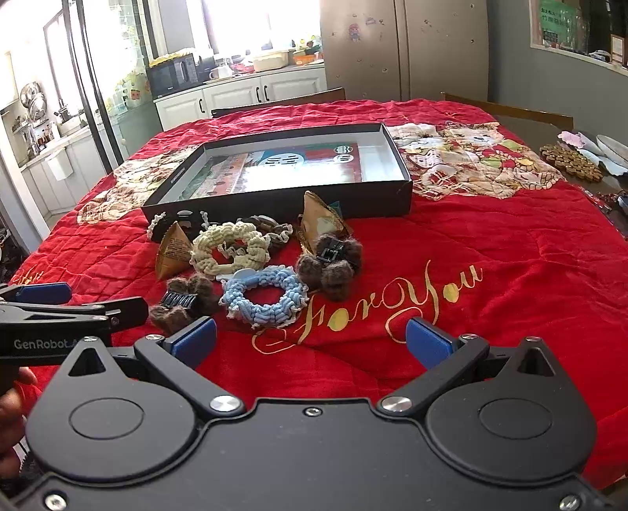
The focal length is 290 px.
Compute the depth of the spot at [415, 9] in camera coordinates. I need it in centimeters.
~104.2 cm.
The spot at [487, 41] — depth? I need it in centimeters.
~105.8 cm.
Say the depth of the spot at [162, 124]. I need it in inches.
~83.0 in.
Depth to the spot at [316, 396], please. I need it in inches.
~6.6 in.
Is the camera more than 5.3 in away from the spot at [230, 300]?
Yes.
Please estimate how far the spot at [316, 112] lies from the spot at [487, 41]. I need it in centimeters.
~126.8 cm.
